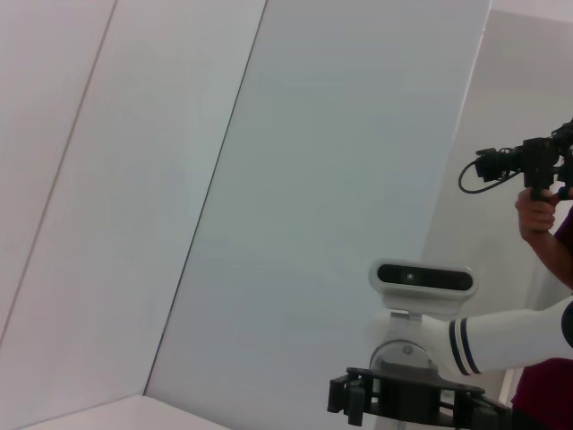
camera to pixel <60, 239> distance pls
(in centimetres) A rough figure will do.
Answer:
65 centimetres
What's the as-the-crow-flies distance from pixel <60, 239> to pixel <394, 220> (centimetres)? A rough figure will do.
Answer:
53 centimetres
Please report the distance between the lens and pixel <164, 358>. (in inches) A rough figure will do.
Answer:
38 inches
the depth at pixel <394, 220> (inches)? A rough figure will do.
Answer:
37 inches
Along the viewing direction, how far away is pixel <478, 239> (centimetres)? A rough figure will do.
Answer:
178 centimetres
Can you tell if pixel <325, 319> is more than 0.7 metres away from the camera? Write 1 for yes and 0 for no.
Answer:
1
